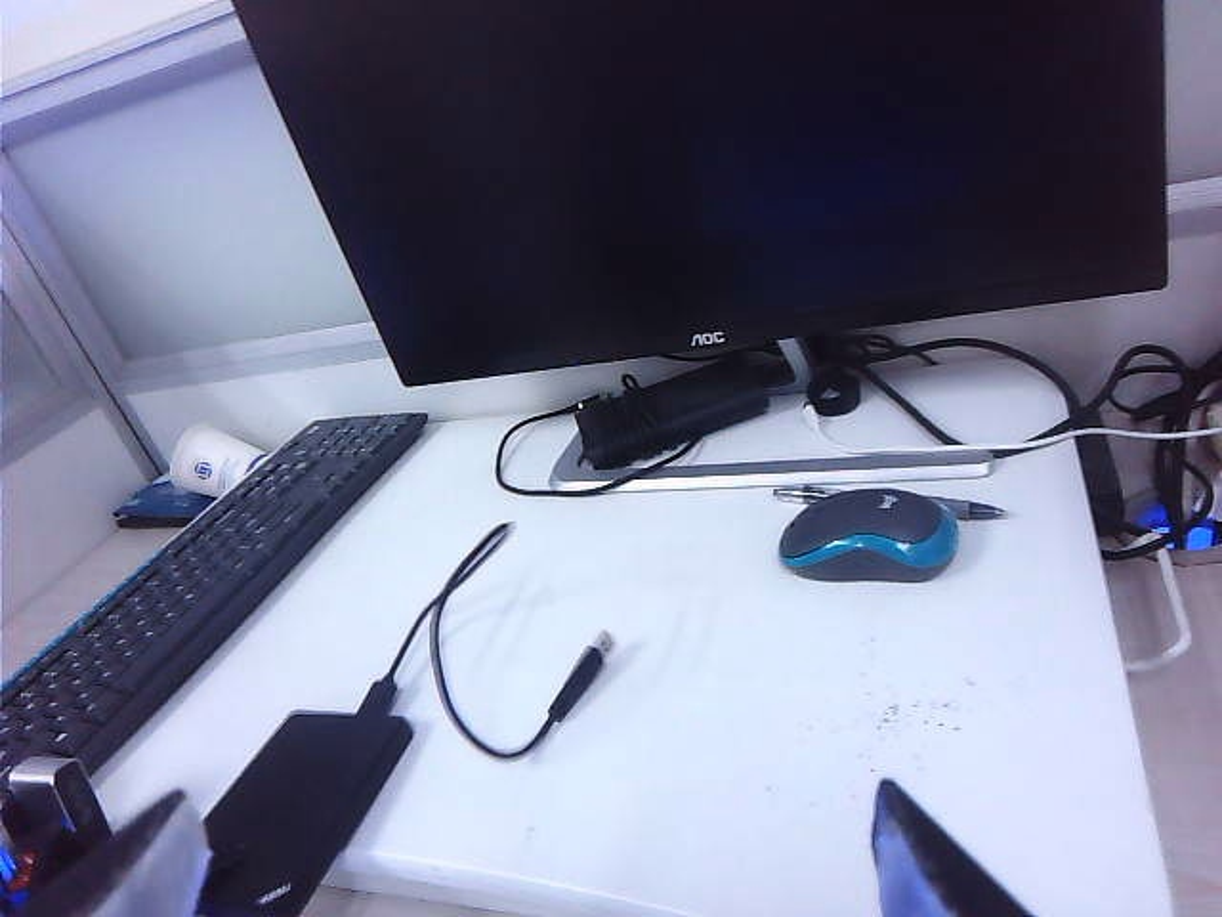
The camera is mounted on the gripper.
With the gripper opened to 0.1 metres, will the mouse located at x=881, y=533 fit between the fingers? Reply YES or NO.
YES
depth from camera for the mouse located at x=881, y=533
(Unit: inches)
approximately 18.6 inches
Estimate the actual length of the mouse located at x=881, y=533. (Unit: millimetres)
approximately 96 millimetres
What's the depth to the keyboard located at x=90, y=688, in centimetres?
approximately 58.9 centimetres
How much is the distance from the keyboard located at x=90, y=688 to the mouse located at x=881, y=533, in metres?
approximately 0.526 metres
